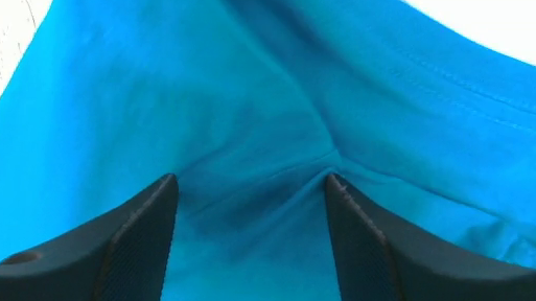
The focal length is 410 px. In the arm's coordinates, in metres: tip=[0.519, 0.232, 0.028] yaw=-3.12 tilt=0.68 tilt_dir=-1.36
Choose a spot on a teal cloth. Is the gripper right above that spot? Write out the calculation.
Teal cloth: pixel (213, 48)
Spot straight below the gripper: (250, 181)
Gap right in the picture ≈ -0.013 m
Gap up in the picture ≈ 0.047 m
Picture right, in the arm's axes = (cos(yaw), sin(yaw)) = (cos(-3.12), sin(-3.12)) = (-1.000, -0.022)
Picture up, in the arm's axes = (-sin(yaw), cos(yaw)) = (0.022, -1.000)
Move = gap right * picture right + gap up * picture up = -0.013 * (-1.000, -0.022) + 0.047 * (0.022, -1.000) = (0.014, -0.047) m
New position = tip + move = (0.519, 0.232) + (0.014, -0.047) = (0.533, 0.185) m
Distance to move = sqrt(0.014^2 + (-0.047)^2) = 0.049 m
Lined up (within 0.02 m)? 0.049 >= 0.02, so no
